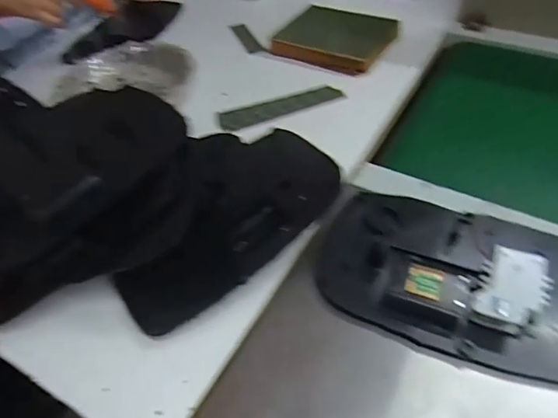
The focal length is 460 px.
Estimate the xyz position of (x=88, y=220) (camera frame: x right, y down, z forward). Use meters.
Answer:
(-0.167, 0.010, 0.399)

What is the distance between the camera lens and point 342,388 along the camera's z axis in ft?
1.150

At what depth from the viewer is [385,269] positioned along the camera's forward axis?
0.395 m

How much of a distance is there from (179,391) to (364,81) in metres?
0.447

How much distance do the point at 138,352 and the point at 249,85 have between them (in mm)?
393

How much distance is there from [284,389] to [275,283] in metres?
0.090

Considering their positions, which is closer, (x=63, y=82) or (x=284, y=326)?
(x=284, y=326)

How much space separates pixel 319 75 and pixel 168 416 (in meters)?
0.469

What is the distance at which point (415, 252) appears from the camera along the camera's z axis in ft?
1.296

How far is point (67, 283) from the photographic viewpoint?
39.5 cm

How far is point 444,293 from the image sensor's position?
360 millimetres

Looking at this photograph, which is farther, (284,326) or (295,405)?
(284,326)

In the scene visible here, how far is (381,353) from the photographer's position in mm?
361

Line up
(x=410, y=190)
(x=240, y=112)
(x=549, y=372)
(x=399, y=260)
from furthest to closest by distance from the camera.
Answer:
(x=240, y=112), (x=410, y=190), (x=399, y=260), (x=549, y=372)

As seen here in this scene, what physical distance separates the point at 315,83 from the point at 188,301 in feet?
1.209

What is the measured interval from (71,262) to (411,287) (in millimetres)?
288

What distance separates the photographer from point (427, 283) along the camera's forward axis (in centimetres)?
36.8

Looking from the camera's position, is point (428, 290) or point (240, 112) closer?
point (428, 290)

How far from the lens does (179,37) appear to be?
758 mm

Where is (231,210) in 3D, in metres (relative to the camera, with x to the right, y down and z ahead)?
(-0.044, 0.002, 0.422)

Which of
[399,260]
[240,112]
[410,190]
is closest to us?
[399,260]

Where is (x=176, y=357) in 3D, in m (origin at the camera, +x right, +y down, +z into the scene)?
(-0.084, 0.123, 0.376)

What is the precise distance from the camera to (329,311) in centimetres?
38.8
